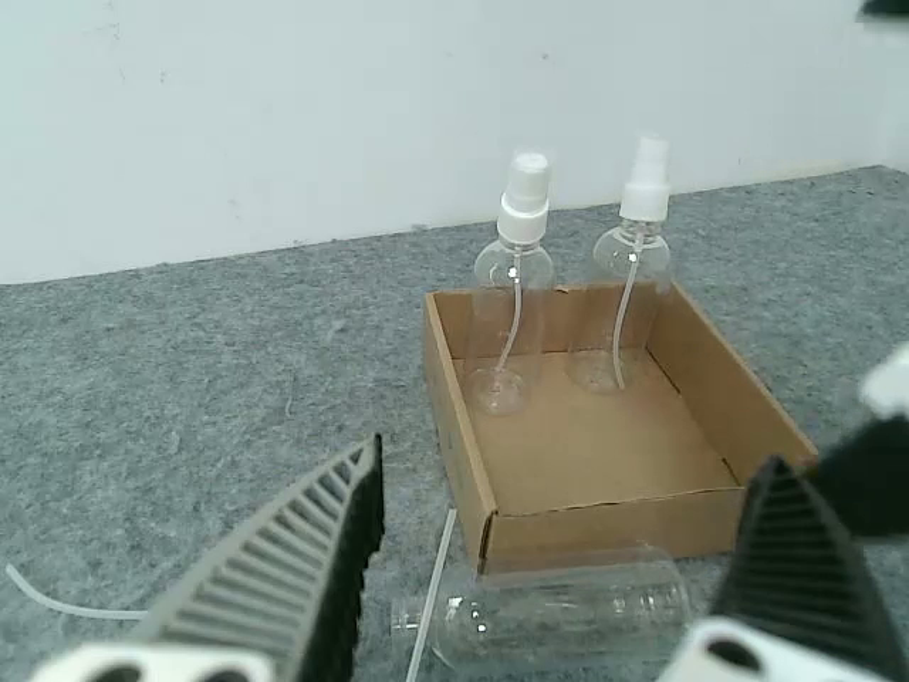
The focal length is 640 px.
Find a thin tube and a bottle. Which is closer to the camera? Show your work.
Thin tube: at (452, 515), depth ≈ 33.0 cm
Bottle: at (629, 277), depth ≈ 38.1 cm
Compare the depths: 33.0 < 38.1
Closer to the camera: thin tube
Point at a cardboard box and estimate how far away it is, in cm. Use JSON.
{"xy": [585, 472], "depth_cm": 36.3}
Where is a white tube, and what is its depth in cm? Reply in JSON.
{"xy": [102, 614], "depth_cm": 28.2}
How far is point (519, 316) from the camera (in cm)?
36.6
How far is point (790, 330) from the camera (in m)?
0.482
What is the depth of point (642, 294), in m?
0.391
